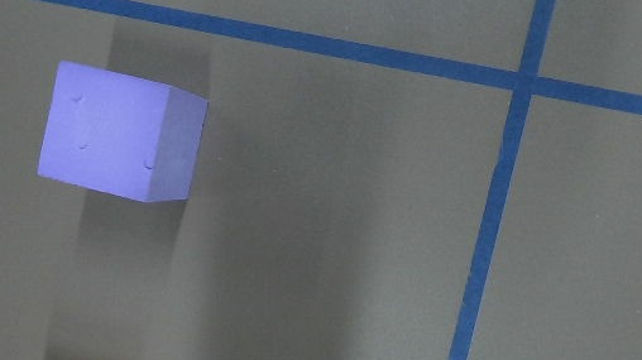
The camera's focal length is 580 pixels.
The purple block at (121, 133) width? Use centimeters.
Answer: Something like 8.0 cm.
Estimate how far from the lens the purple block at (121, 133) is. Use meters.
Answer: I'd estimate 0.292 m.
